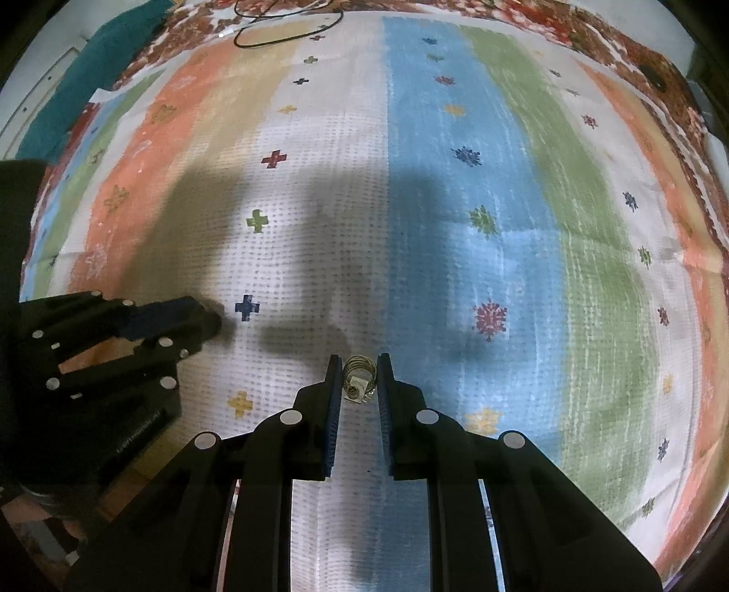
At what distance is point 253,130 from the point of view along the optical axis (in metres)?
0.190

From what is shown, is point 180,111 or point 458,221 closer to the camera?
point 458,221

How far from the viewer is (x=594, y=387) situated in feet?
0.411

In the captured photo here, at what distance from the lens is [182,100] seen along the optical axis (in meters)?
0.220

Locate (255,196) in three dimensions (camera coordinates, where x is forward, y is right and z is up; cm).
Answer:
(17.0, -7.2, 6.8)

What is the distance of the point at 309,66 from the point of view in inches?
8.43

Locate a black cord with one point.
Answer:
(291,27)

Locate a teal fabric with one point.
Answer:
[86,86]

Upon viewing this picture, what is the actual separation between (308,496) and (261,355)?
8.2cm

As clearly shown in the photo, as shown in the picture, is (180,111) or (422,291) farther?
(180,111)

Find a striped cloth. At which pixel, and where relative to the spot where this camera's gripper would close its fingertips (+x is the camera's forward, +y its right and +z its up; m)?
[455,254], offset (0.019, 0.050, 0.061)

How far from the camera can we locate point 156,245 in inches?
6.68

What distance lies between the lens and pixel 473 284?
0.473ft

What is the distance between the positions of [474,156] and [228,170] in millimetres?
181

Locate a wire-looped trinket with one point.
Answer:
(358, 382)

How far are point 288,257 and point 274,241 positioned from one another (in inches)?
0.61

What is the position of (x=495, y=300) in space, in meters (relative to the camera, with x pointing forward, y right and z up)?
(0.142, 0.072, -0.001)

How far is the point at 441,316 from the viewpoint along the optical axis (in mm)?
141

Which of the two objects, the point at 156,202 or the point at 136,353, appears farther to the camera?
the point at 156,202

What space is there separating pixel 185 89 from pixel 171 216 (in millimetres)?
222

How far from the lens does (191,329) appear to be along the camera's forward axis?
12.2 cm
